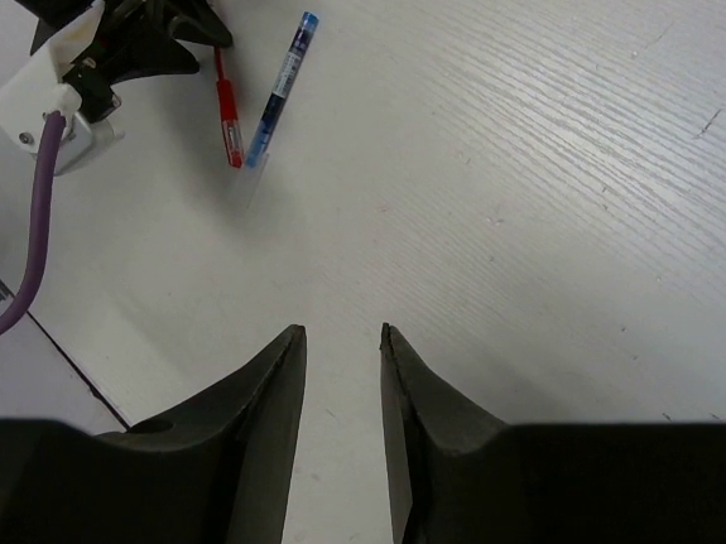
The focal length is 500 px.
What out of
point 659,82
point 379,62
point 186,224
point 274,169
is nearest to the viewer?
point 659,82

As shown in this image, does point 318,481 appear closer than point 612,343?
No

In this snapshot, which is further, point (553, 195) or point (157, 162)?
point (157, 162)

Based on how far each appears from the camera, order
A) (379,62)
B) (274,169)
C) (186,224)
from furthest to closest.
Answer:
(186,224)
(274,169)
(379,62)

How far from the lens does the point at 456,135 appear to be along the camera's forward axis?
304mm

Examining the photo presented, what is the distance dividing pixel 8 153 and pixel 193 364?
0.306 meters

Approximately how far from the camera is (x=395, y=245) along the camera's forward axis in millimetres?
326

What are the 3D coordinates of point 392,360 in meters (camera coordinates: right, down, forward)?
(0.007, 0.021, 0.115)

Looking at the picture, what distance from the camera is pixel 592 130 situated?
27.2 centimetres

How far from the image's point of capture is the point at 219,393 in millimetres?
92

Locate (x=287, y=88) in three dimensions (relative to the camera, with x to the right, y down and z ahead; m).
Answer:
(-0.053, -0.129, 0.349)

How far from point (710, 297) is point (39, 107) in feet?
1.123

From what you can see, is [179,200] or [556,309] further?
[179,200]

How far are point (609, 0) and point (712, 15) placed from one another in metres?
0.050

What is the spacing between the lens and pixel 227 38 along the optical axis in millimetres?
358

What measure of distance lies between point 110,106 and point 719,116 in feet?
0.991

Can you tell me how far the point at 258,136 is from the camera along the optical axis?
361 millimetres

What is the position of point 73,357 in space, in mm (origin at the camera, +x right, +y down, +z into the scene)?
(-280, 83, 473)

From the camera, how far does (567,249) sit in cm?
28.1

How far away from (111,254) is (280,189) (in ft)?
0.620

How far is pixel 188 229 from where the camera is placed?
40.0 centimetres

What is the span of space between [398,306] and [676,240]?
16.3 cm

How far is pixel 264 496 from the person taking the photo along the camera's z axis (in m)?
0.085
